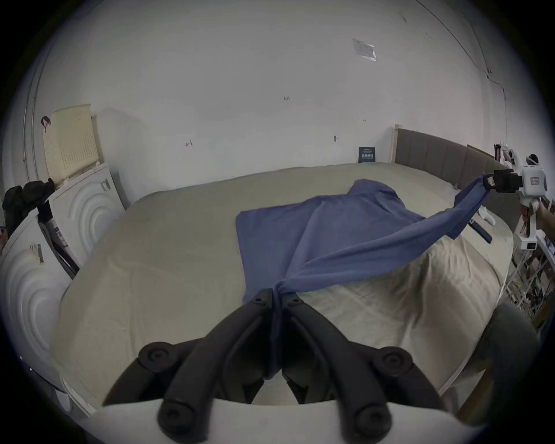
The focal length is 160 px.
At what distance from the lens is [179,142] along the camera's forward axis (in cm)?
83.1

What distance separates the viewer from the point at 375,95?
2.839 ft

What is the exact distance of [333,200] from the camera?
540mm

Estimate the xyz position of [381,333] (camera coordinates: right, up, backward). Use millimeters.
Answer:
(168, -180, -191)

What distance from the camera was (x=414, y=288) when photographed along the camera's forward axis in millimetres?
242

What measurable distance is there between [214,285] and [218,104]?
980 millimetres

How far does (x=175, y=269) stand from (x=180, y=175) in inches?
32.83

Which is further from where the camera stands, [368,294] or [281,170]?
[281,170]

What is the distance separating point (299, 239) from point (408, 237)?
10.45 inches

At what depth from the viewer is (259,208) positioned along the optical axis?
556 mm

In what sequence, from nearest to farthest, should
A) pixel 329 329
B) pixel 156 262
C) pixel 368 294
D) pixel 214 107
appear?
pixel 329 329, pixel 368 294, pixel 156 262, pixel 214 107

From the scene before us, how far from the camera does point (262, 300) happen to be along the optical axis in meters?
0.09

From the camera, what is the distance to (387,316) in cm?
21.2

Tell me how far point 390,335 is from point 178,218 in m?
0.70

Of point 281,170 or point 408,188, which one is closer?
point 408,188

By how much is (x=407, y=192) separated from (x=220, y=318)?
852 mm

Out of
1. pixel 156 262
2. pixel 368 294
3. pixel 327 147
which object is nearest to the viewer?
pixel 368 294

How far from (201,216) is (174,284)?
0.977 feet

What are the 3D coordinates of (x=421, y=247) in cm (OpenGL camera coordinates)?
(17.3, -3.0, -14.7)

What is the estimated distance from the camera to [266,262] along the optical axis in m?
0.35

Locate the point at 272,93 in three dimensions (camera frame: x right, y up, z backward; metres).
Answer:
(-0.032, 0.785, -0.799)

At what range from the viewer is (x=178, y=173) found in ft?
3.04

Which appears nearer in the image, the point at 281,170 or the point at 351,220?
the point at 351,220
